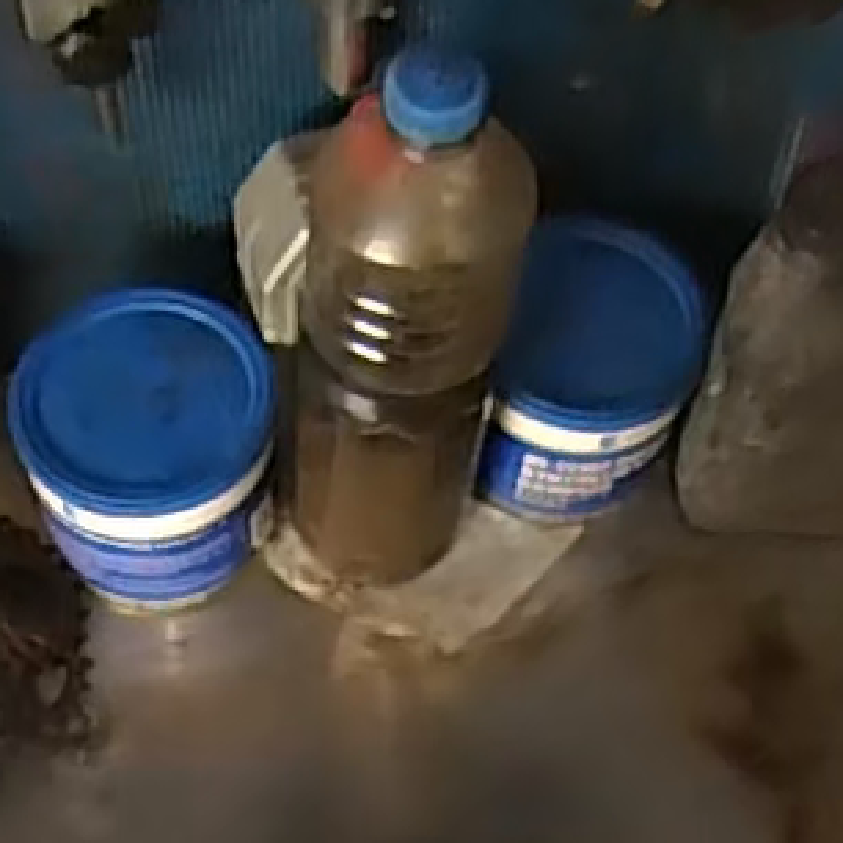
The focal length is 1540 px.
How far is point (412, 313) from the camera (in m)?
0.531
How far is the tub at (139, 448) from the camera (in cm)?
64.5
